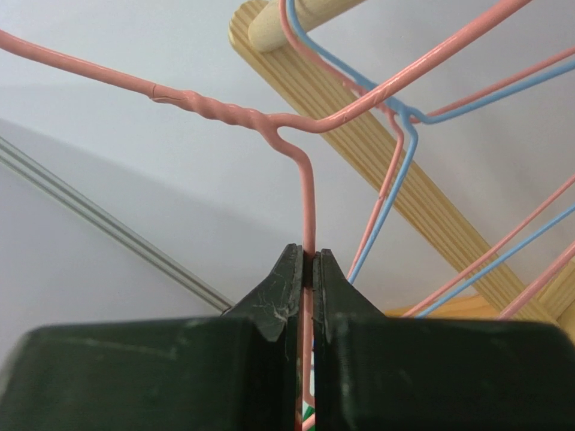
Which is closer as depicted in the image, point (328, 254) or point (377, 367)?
point (377, 367)

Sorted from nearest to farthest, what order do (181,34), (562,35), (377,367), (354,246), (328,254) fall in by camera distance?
(377,367), (328,254), (562,35), (181,34), (354,246)

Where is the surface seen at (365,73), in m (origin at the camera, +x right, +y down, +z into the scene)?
(0.093, -0.168, 0.450)

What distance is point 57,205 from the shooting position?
0.90 m

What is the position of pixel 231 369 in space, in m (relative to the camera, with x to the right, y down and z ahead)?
(-0.005, 0.013, 0.033)

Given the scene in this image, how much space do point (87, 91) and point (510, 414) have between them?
0.73 metres

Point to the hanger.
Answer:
[204,103]

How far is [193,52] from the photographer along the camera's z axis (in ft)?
1.64

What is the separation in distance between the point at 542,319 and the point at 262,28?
513mm

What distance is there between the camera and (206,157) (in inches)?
25.98

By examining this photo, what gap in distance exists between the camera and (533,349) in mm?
31

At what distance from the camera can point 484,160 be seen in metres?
0.48

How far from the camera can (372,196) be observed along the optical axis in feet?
1.93

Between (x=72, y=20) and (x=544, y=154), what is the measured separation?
0.63 meters

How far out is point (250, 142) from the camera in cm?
59.6

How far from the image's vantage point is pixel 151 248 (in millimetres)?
973

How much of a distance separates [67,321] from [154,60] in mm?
633

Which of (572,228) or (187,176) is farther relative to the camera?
(187,176)
